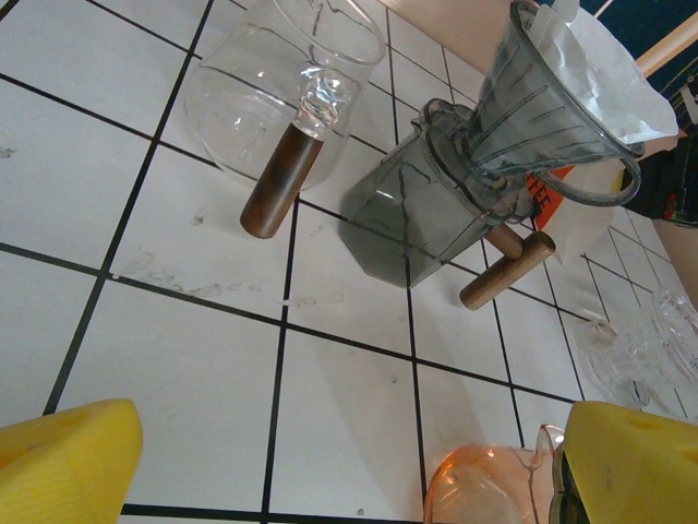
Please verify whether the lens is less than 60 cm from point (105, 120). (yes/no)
yes

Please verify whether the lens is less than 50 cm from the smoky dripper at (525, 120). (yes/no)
yes

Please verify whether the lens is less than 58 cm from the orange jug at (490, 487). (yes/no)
yes

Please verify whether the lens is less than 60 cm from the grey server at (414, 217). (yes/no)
yes

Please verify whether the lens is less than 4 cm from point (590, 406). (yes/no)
no

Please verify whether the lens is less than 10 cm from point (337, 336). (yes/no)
no

